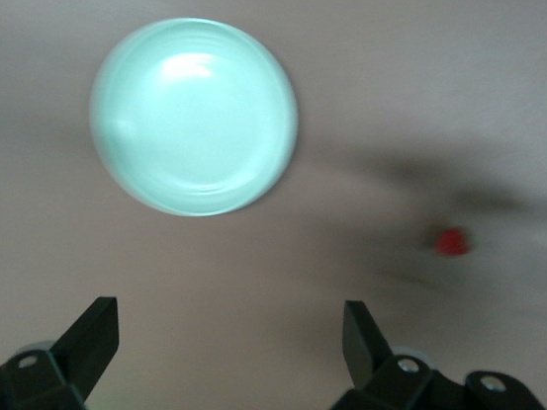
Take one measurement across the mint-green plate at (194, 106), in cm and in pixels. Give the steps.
Real span ≈ 19.7 cm
Opposite edges: (193, 19), (193, 214)
Span in the image = 214 - 19 = 195 px
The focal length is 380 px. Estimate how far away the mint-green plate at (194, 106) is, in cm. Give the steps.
Distance = focal length × real span / span in the image = 380 × 19.7 / 195 = 38.4 cm
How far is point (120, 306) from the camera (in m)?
0.472
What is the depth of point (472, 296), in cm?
44.1
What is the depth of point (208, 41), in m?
0.381
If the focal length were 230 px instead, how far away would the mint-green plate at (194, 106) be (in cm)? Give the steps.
Distance = focal length × real span / span in the image = 230 × 19.7 / 195 = 23.2 cm
